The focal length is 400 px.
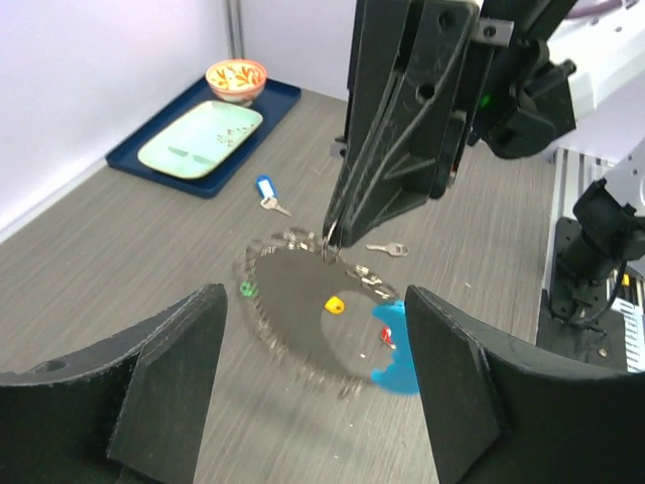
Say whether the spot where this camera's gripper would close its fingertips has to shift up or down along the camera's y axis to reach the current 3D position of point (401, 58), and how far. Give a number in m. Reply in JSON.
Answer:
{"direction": "up", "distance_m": 0.108}

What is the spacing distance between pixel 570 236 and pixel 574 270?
77mm

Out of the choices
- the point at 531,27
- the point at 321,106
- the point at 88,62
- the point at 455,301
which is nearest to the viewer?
the point at 531,27

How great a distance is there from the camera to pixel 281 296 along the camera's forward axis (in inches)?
8.71

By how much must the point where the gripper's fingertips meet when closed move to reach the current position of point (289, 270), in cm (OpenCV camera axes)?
(-1.4, -0.5, 5.5)

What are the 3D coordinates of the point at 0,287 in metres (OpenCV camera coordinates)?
(-0.406, 0.055, 0.492)

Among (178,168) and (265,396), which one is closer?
(265,396)

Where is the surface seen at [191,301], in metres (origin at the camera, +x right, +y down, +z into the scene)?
(-0.040, 0.017, 0.119)

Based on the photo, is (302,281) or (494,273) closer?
(302,281)

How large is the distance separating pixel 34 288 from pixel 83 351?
0.517 metres

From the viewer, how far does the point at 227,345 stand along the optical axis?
462mm

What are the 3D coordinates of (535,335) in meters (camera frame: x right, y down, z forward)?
(0.268, 0.115, 0.496)

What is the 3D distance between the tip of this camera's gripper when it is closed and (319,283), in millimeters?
51

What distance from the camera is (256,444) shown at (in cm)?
39.5

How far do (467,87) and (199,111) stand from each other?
2.036 ft

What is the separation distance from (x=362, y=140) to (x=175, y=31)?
715 mm

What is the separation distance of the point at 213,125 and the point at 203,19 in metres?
0.250

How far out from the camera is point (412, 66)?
0.605ft

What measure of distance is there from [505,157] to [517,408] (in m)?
0.282

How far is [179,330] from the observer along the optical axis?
99 millimetres

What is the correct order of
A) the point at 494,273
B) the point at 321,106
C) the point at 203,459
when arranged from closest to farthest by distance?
the point at 203,459, the point at 494,273, the point at 321,106

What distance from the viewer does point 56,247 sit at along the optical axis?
21.17 inches

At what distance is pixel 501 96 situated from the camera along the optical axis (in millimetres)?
281

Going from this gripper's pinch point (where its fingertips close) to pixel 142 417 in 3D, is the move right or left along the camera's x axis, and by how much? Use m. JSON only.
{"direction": "left", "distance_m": 0.033}

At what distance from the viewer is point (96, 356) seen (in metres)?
0.078

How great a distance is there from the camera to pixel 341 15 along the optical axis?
2.490 feet

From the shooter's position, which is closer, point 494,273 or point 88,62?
point 494,273
